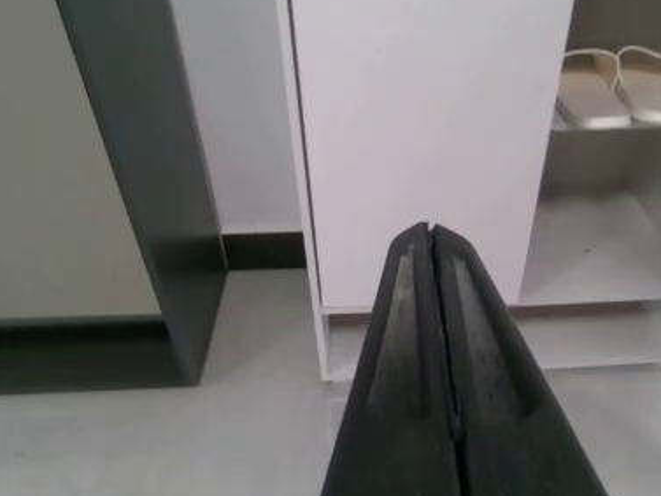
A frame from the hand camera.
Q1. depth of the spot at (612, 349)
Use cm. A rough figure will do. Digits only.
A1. 80

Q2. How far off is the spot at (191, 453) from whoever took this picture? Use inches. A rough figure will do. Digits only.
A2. 30

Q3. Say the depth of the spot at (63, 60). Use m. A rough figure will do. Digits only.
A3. 0.54

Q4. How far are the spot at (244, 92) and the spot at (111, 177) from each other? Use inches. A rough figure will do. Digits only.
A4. 11

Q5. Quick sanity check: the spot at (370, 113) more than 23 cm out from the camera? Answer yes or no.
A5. yes

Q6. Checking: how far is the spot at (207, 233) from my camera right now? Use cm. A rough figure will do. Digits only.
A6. 91

